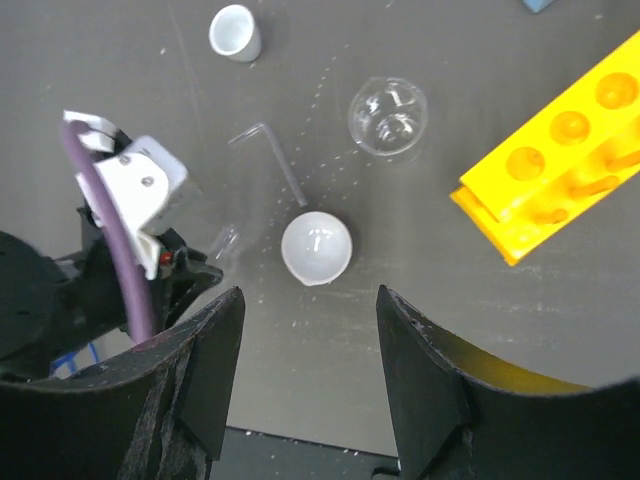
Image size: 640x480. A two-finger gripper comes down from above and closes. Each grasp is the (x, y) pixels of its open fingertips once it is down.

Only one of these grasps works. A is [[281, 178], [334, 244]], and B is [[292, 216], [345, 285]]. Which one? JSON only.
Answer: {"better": "B", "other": "finger_hits_object"}

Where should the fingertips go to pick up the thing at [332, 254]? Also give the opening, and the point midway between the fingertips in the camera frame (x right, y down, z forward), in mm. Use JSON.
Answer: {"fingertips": [[319, 202], [324, 293]], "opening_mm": 86, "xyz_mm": [2, 4, 371]}

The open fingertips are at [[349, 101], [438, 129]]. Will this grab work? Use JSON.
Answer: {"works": true}

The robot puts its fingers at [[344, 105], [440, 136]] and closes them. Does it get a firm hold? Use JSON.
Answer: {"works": true}

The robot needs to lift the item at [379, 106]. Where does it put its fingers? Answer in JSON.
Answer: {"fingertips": [[342, 141], [436, 99]]}

